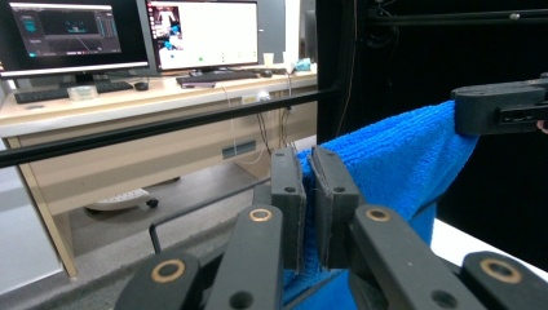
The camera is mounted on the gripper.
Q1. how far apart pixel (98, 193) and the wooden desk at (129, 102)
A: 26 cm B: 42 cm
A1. B

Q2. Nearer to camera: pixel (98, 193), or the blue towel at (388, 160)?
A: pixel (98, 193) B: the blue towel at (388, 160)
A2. B

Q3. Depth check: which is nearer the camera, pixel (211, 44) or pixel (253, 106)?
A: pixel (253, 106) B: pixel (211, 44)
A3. A

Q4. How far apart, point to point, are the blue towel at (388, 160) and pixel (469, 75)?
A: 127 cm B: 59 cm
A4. A

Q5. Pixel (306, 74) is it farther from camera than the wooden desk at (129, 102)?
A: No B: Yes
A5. B

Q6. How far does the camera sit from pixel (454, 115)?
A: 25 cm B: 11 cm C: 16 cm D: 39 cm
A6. C

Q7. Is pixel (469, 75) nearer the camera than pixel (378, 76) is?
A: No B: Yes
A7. B

